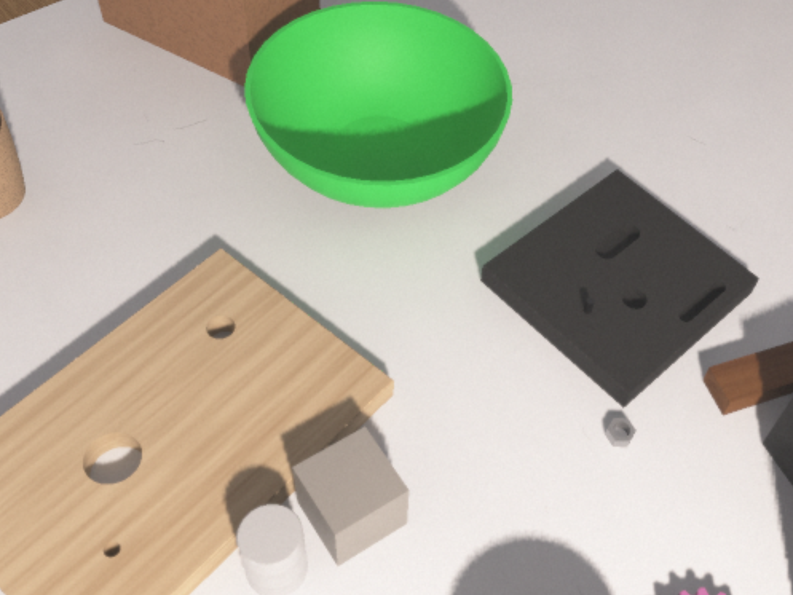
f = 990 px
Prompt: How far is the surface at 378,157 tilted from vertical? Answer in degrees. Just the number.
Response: 90

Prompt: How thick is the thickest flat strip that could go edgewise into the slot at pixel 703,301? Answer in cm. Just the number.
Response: 0.7

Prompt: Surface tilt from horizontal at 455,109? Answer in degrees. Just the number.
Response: 46

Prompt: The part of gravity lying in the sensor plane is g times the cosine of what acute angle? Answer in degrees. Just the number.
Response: 55

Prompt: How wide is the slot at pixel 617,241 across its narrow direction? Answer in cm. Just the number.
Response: 1.2

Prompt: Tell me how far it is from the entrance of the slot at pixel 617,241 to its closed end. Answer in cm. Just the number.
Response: 0.7

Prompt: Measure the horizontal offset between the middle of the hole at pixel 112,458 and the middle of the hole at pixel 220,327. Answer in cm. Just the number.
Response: 8.3

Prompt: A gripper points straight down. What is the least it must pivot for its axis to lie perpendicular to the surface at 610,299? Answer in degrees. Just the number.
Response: 0

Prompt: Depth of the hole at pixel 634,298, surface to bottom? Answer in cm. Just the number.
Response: 0.9

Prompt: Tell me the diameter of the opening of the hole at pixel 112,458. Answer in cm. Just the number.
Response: 2.6

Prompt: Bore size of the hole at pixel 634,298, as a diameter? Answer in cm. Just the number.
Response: 1.4

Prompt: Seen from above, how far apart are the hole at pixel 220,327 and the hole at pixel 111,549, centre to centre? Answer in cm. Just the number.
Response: 12.0

